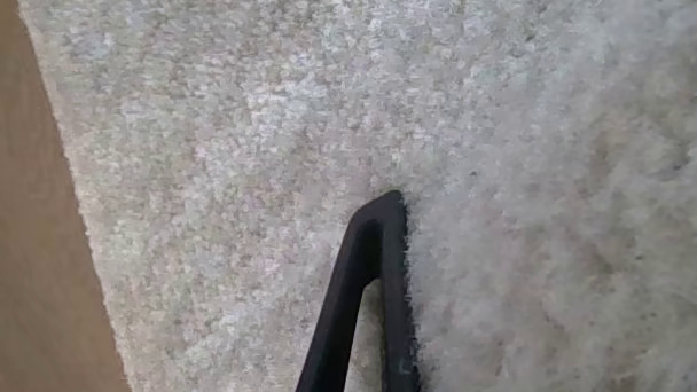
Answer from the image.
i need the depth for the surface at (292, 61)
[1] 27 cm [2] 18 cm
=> [2]
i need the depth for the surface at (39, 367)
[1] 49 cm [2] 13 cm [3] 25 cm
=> [1]
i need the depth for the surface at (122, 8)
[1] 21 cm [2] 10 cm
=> [1]
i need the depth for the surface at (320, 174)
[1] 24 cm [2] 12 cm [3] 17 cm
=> [3]
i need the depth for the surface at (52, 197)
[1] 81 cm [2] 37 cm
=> [2]
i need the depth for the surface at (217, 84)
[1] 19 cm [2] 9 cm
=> [1]
